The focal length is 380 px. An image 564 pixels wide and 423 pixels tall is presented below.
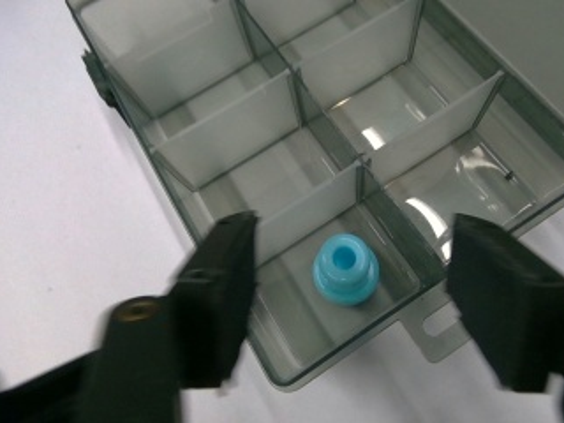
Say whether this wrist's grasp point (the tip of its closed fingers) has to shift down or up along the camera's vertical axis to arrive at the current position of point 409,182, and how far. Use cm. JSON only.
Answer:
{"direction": "up", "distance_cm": 2.0}

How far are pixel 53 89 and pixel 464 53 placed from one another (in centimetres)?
21.6

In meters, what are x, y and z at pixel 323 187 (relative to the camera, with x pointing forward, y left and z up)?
(0.133, -0.015, 0.008)

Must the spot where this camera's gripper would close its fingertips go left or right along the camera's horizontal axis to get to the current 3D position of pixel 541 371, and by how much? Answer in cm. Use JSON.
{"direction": "right", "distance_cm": 2.9}

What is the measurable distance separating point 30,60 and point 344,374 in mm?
245

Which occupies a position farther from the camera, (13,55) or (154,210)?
(13,55)

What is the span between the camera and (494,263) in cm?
7.2

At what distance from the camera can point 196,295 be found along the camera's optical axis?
6.8 cm

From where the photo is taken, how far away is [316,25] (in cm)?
20.5

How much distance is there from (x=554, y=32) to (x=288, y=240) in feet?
0.546

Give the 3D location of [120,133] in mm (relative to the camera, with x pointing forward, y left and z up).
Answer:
(208, 84, 41)

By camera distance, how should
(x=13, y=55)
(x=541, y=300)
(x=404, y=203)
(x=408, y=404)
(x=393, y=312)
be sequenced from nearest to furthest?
(x=541, y=300) < (x=393, y=312) < (x=408, y=404) < (x=404, y=203) < (x=13, y=55)

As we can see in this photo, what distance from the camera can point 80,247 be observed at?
0.191 metres

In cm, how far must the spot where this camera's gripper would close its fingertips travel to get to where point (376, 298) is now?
5.9

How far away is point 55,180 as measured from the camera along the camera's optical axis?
206 mm

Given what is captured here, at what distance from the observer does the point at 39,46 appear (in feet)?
0.782

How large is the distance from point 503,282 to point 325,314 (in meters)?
0.098

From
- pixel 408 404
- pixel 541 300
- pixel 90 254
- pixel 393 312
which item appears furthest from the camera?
pixel 90 254

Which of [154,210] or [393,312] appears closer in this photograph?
[393,312]

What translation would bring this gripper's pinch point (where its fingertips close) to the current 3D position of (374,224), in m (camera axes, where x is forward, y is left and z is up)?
(0.054, -0.022, 0.001)

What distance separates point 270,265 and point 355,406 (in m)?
0.066

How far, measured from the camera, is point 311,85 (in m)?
0.166

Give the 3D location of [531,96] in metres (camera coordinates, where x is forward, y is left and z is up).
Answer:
(0.131, -0.091, 0.042)

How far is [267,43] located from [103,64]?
6.9 cm

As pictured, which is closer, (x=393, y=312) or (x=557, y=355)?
(x=557, y=355)

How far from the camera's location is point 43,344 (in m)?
0.180

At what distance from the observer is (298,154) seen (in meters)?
0.183
